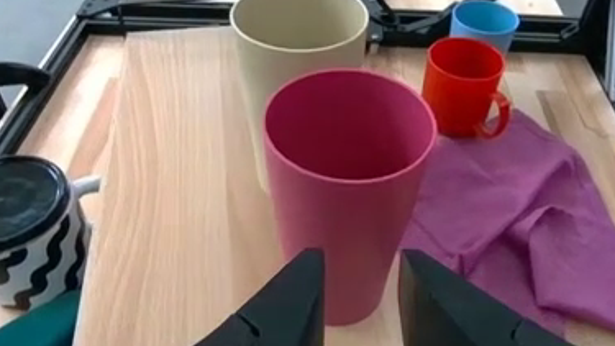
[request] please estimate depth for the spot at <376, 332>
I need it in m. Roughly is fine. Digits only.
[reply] 0.29
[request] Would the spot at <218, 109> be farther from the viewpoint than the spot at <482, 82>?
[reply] nope
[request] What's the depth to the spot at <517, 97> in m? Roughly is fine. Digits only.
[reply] 0.69
